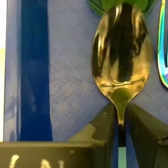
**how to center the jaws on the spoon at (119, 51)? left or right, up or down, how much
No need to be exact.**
2 mm left / 43 mm up

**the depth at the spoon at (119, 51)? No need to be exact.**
96 mm

